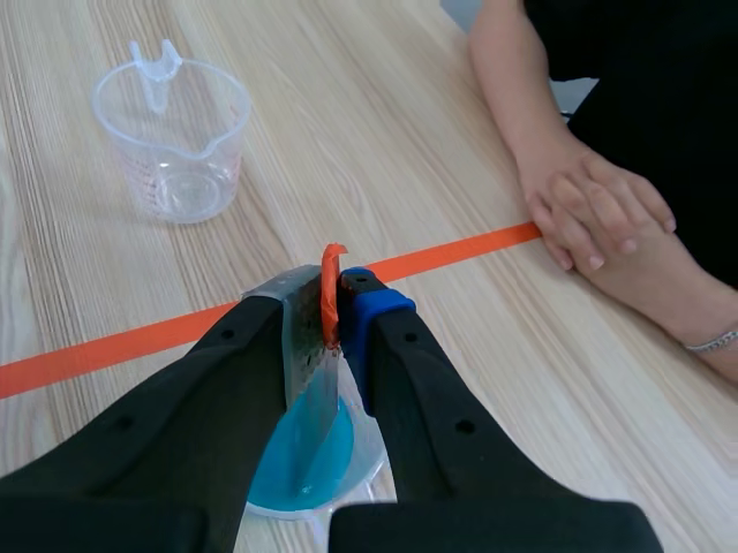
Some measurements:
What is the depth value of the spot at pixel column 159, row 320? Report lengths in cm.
29.2
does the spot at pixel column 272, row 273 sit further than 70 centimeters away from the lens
no
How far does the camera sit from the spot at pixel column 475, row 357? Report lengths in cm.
34.2
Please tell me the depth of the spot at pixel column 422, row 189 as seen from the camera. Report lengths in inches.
17.1
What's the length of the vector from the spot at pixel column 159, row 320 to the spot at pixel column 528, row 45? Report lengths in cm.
49.8
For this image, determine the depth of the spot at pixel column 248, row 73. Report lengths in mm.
462
